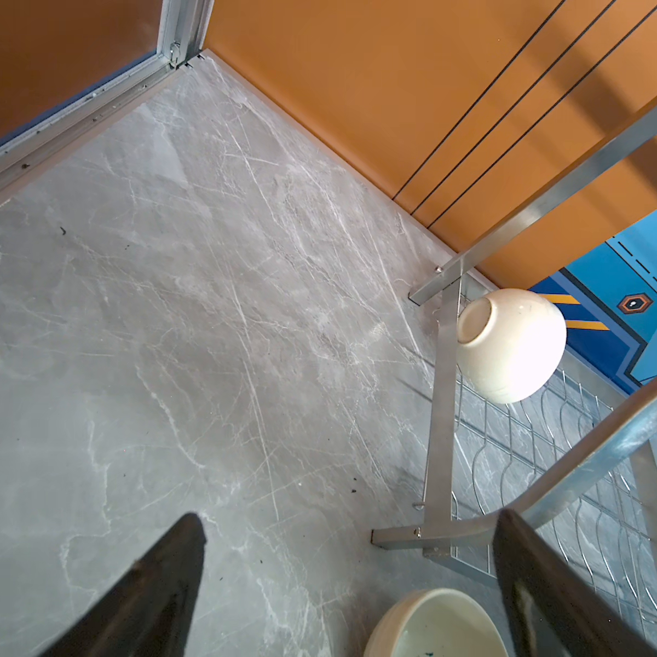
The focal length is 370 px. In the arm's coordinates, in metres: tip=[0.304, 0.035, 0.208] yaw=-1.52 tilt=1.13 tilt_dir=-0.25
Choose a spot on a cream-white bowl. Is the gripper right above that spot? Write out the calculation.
Cream-white bowl: at (511, 327)
Spot straight below the gripper: (186, 557)
Error right in the image ≈ 0.223 m
Error up in the image ≈ 0.173 m
Image right, in the arm's axes = (cos(yaw), sin(yaw)) = (cos(-1.52), sin(-1.52)) = (0.051, -0.999)
Image up, in the arm's axes = (-sin(yaw), cos(yaw)) = (0.999, 0.051)
Move = error right * image right + error up * image up = 0.223 * (0.051, -0.999) + 0.173 * (0.999, 0.051) = (0.184, -0.214) m
New position = tip + move = (0.304, 0.035) + (0.184, -0.214) = (0.488, -0.179) m
Distance to move = sqrt(0.184^2 + (-0.214)^2) = 0.282 m
Lined up (within 0.02 m)? 0.282 >= 0.02, so no
